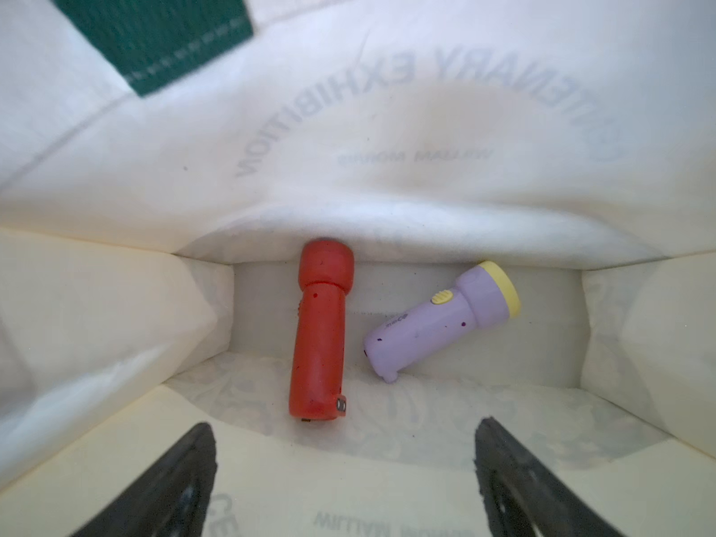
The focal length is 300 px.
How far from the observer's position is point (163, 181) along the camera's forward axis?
0.117m

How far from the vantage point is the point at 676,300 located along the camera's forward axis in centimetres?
16.5

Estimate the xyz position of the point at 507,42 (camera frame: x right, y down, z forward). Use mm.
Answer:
(52, -74, 108)

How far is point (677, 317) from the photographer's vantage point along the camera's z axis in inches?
6.31

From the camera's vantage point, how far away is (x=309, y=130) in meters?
0.136

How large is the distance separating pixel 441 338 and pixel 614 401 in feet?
0.396

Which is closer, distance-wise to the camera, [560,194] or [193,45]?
[193,45]

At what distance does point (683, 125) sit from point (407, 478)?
0.199m

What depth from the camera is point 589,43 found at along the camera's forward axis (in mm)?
105

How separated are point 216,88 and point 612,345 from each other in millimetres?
249

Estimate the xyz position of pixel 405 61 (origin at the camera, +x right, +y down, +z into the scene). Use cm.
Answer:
(1.7, -7.2, 11.3)

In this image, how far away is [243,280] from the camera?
267mm

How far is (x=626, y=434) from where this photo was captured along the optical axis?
0.195 meters

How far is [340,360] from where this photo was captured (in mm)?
215

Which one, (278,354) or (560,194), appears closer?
(560,194)

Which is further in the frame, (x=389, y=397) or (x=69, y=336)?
(x=389, y=397)

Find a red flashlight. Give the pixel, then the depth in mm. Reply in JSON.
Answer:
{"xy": [321, 335], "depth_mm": 213}

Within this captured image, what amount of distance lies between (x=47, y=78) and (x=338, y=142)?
10.4 centimetres
